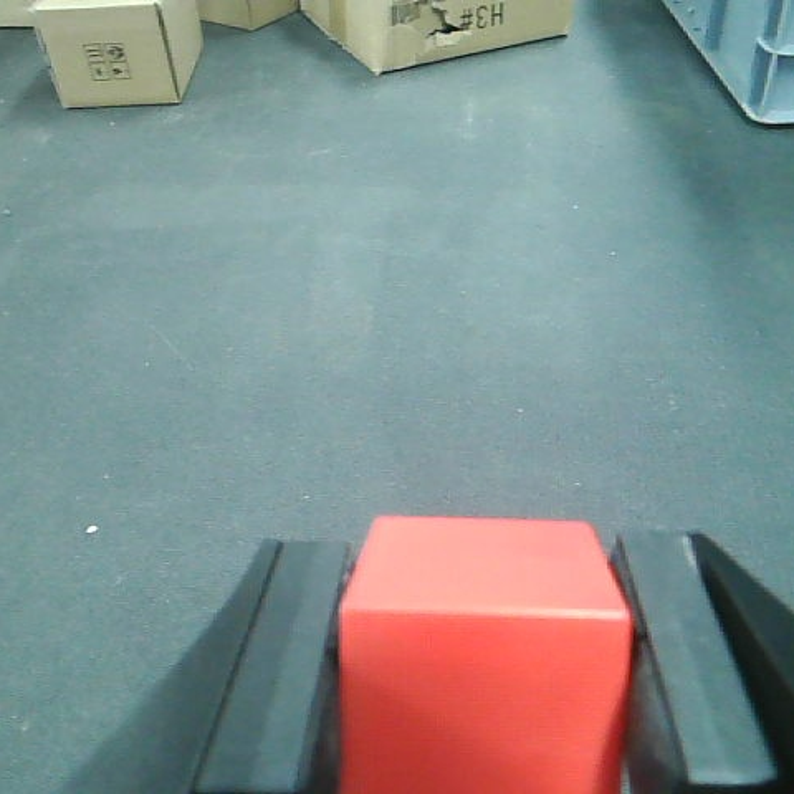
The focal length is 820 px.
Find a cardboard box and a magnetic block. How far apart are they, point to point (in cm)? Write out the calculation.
Cardboard box: pixel (114, 50), depth ≈ 76.4 cm
Magnetic block: pixel (485, 627), depth ≈ 9.2 cm
Offset in the image plane ≈ 46.4 cm
Depth offset = 76.4 - 9.2 = 67.2 cm
Distance = √(offset in the image plane² + depth offset²) = √(46.4² + 67.2²) = 81.7 cm
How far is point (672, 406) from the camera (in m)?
0.48
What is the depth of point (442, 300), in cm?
56.6
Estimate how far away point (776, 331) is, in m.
0.53
